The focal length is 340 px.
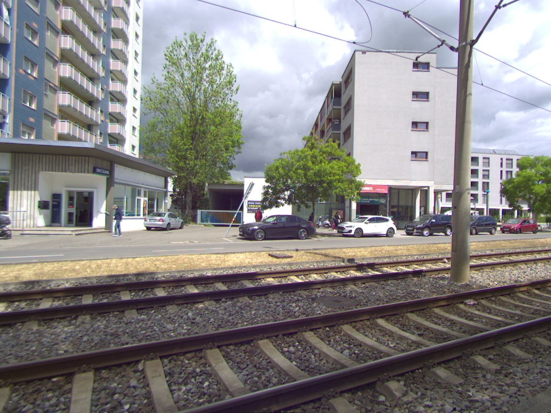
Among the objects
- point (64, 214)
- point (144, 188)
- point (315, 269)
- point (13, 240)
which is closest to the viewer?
point (315, 269)

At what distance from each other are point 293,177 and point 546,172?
33004mm

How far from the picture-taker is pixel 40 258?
363 inches

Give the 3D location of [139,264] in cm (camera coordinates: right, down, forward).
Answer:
(-330, 135, 824)

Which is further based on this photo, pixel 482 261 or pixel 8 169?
pixel 8 169

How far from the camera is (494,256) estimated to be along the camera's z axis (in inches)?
499

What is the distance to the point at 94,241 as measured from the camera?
50.1 feet

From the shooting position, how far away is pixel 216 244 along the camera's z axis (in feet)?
47.3

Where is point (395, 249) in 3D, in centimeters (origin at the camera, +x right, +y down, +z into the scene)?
(447, 153, 1261)

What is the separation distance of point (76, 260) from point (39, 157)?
47.1ft

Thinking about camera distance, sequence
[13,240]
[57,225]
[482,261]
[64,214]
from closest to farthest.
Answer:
1. [482,261]
2. [13,240]
3. [57,225]
4. [64,214]

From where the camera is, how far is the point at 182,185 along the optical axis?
135 ft

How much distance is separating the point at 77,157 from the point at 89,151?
2.42ft

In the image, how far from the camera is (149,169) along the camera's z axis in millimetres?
27810

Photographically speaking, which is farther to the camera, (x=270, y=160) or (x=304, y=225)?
(x=270, y=160)

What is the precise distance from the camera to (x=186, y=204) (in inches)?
1458

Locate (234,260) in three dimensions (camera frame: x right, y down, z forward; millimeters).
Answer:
(-1134, 1427, 9311)

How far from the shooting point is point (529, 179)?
35.2 meters

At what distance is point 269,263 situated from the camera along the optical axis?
367 inches

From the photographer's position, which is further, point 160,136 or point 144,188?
point 160,136

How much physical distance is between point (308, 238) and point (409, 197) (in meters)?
22.6

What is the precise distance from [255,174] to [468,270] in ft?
91.1

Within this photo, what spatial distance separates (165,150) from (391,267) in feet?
98.7
